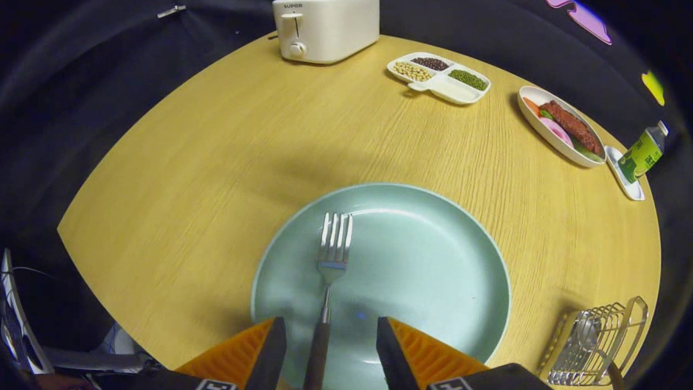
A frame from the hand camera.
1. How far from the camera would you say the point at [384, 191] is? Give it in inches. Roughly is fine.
9
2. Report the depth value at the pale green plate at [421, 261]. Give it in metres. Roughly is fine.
0.20
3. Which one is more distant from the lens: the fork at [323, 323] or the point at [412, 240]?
point at [412, 240]
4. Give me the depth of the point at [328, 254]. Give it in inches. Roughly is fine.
8
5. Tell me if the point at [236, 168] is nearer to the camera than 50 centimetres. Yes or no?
Yes.
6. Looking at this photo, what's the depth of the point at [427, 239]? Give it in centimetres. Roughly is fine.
21
